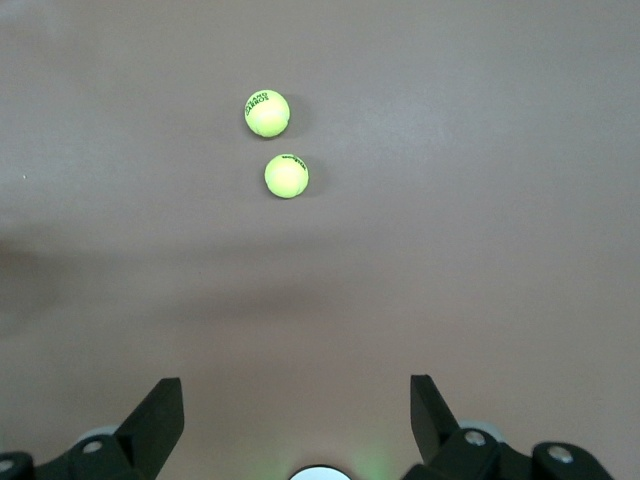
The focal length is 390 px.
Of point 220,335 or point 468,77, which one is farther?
point 220,335

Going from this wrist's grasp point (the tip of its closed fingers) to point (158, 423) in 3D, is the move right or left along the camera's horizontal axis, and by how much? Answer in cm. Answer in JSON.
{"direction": "left", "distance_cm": 4.3}

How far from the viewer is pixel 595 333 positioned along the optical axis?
666 mm

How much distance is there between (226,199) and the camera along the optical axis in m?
0.649

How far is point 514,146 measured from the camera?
61.8cm

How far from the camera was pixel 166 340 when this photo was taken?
2.283 feet

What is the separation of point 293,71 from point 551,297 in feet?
1.879

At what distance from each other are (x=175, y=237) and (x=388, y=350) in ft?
1.379

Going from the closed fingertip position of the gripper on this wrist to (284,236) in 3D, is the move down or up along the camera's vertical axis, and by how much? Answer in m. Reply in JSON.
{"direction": "up", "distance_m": 0.068}

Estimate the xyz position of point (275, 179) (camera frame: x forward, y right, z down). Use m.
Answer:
(0.585, -0.071, -0.094)

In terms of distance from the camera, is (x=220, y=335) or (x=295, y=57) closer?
(x=295, y=57)

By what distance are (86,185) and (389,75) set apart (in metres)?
0.535

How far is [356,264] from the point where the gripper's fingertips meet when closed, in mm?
502

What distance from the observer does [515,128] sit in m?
0.613

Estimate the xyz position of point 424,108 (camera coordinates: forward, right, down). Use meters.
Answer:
(0.613, 0.162, -0.212)

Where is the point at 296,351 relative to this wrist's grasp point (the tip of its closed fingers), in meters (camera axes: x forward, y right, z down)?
(0.527, -0.035, 0.137)

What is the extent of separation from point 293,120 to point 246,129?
0.078 m

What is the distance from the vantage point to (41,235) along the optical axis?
0.670 m

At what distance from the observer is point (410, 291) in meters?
0.665

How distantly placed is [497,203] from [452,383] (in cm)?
32.7

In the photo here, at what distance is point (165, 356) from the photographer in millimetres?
701

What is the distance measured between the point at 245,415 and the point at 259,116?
53.1 cm

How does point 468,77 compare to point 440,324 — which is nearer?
point 468,77

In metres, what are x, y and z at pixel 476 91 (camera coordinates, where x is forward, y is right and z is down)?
(0.606, 0.243, -0.237)

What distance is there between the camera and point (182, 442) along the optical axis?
2.396ft
